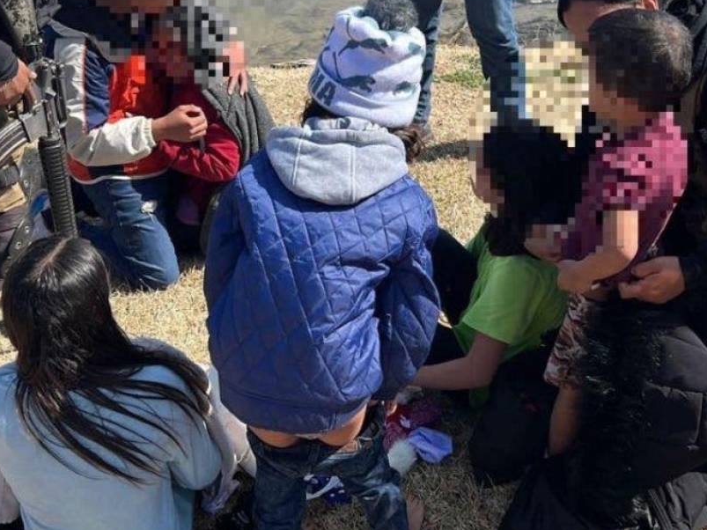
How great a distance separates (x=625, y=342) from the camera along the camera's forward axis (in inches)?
92.8

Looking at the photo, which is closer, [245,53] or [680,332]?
[680,332]

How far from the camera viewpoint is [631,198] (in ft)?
6.92

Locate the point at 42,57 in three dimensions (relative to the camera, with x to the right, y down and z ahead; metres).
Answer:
(-0.94, -0.63, 3.10)

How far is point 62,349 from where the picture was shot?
7.46ft

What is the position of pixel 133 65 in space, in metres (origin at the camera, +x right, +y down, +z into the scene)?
(-0.81, -0.73, 3.74)

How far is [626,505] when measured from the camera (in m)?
2.47

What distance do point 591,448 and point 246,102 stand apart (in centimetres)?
212

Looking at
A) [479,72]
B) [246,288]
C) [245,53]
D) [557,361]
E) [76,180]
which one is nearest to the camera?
[246,288]

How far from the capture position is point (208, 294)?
2.29m

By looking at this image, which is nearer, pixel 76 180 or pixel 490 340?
pixel 490 340

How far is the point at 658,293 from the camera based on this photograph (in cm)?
228

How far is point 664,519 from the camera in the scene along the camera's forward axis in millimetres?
2495

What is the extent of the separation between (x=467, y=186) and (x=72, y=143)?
180cm

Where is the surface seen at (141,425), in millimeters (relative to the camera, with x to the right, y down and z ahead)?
(-492, 374, 2371)

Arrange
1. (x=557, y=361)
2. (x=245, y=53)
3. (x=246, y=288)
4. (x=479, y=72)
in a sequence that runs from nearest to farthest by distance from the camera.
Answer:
(x=246, y=288) → (x=557, y=361) → (x=245, y=53) → (x=479, y=72)

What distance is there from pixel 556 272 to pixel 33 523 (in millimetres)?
1484

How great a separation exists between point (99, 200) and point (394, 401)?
1617 millimetres

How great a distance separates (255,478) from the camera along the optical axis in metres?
2.58

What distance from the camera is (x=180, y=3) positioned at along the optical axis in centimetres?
299

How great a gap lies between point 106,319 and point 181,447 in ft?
1.22

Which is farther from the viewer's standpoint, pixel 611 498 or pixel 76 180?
pixel 76 180

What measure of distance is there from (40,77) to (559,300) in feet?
5.46
